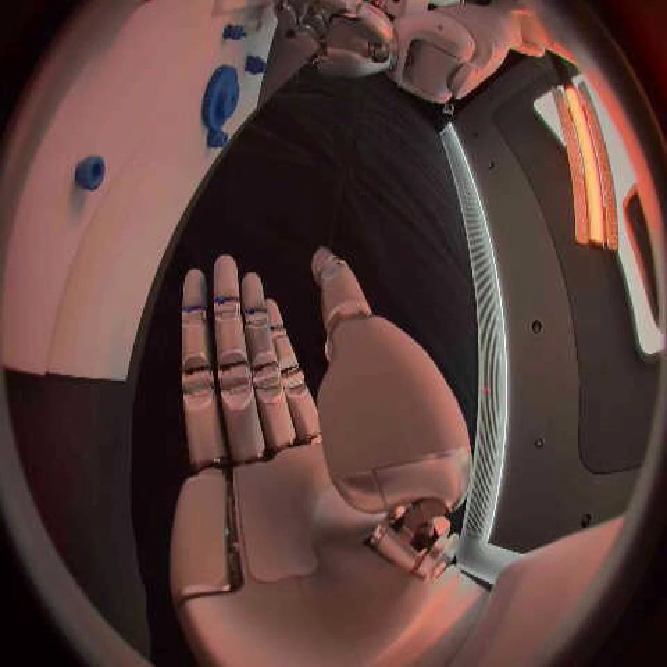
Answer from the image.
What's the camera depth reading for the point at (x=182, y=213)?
16.6 cm
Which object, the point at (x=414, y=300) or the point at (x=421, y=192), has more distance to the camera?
the point at (x=421, y=192)
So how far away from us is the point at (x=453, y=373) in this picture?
91.4 cm
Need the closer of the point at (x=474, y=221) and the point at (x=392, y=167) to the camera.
the point at (x=392, y=167)
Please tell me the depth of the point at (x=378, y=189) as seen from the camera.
85.2 cm
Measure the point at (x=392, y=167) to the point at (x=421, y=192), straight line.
26.6 cm
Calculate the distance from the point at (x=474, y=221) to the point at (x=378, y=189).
119.4 cm
